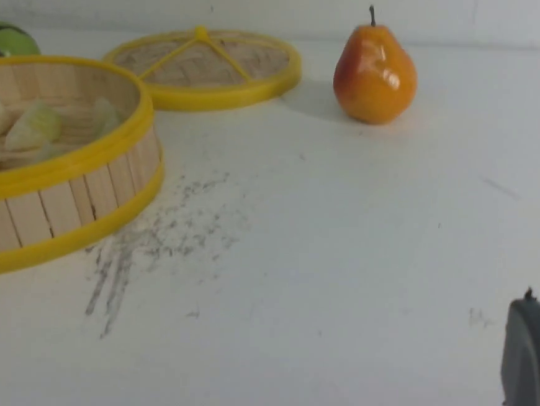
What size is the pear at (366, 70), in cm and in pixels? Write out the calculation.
Physical span: about 8.0 cm
Opposite edges: (346, 41), (399, 115)
Span in the image = sqrt((399 - 346)^2 + (115 - 41)^2) = 91 px
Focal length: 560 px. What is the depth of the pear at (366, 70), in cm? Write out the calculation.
Depth = focal length * physical span / span in the image = 560 * 8.0 / 91 = 49.2 cm
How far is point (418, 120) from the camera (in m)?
0.549
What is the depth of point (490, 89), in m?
0.617
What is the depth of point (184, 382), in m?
0.282
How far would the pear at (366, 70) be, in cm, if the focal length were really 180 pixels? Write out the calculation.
Depth = focal length * physical span / span in the image = 180 * 8.0 / 91 = 15.8 cm
